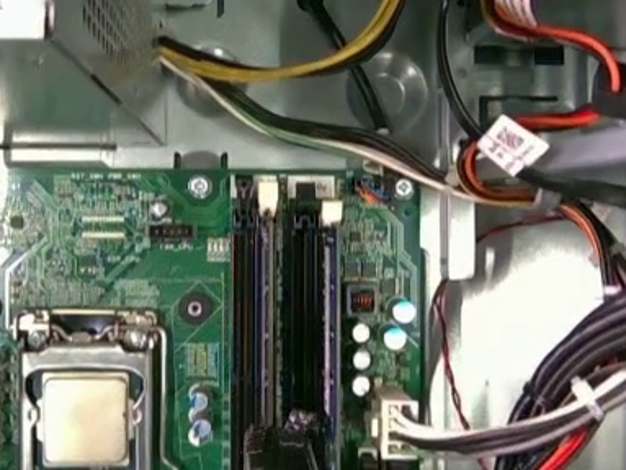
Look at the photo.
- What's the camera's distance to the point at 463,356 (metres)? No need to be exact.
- Roughly 0.26 metres.
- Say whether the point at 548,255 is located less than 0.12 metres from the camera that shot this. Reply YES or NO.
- NO
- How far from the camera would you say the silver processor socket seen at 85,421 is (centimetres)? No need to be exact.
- Roughly 22 centimetres from the viewpoint.
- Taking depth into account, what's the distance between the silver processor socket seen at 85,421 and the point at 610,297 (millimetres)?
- roughly 173 millimetres
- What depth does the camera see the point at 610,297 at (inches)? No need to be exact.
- Its depth is about 8 inches.
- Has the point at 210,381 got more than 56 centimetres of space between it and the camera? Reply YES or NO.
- NO
